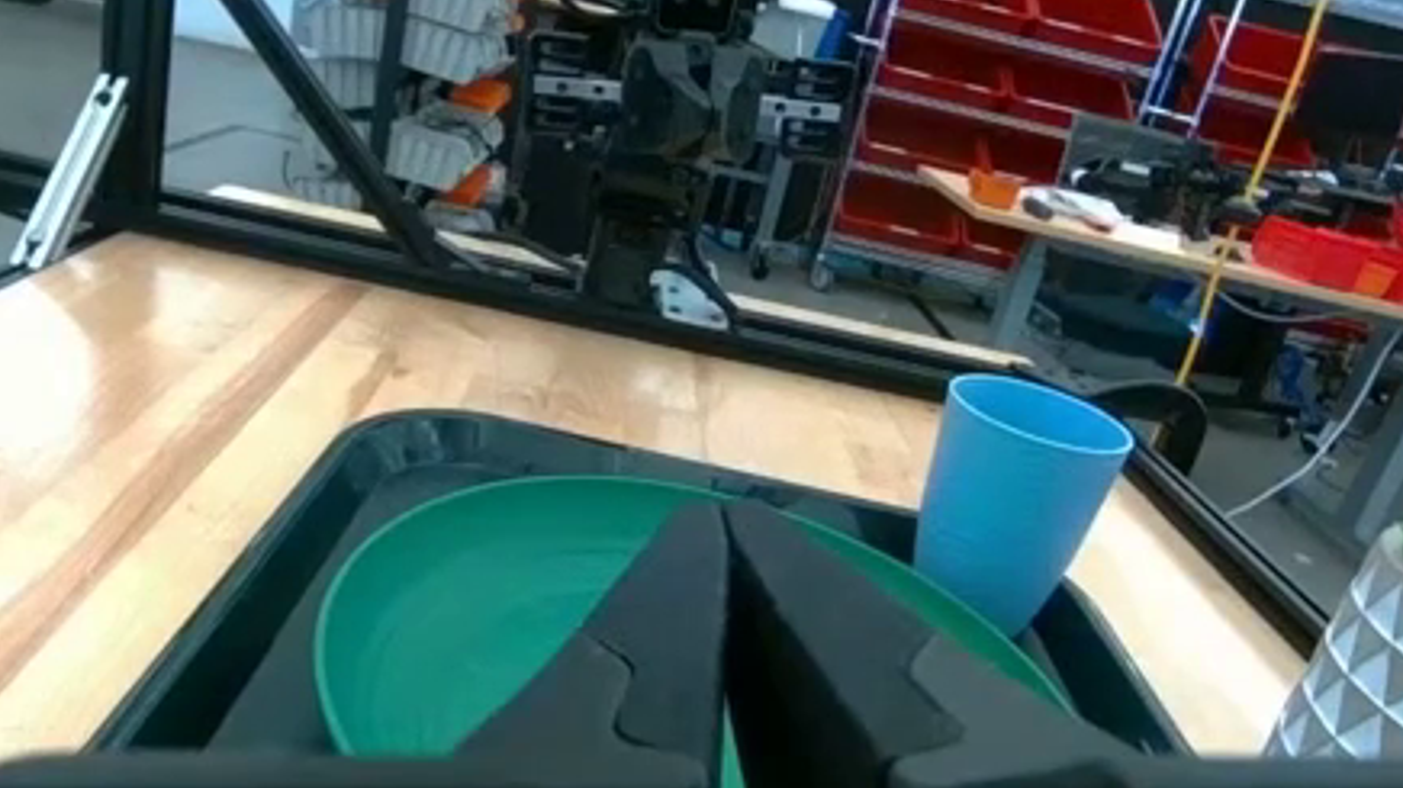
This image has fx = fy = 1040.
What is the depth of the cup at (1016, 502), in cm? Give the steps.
True span ~ 6.4 cm
Opposite edges: (935, 462), (1082, 535)
Apparent span = sqrt((1082 - 935)**2 + (535 - 462)**2) = 164 px
Distance = focal length * true span / apparent span = 1040 * 6.4 / 164 = 40.6 cm
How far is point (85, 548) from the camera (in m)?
0.379
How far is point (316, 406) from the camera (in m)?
0.533
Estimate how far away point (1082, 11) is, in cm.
365.4
